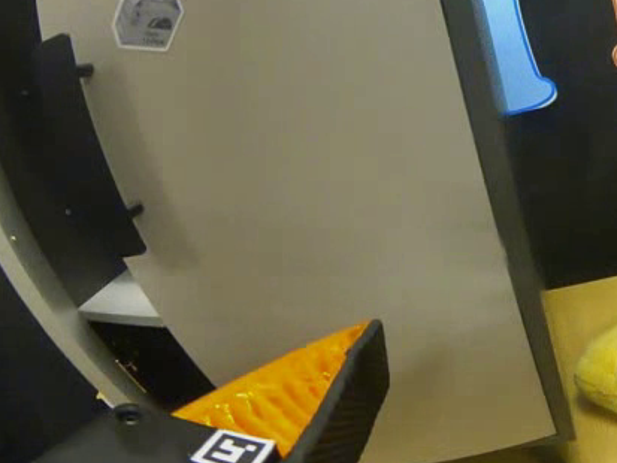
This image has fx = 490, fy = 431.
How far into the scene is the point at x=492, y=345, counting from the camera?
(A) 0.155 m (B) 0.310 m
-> B
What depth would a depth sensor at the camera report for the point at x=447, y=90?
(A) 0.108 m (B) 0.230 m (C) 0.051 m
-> B
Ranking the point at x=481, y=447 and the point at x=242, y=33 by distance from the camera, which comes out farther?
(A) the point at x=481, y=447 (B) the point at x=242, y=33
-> A
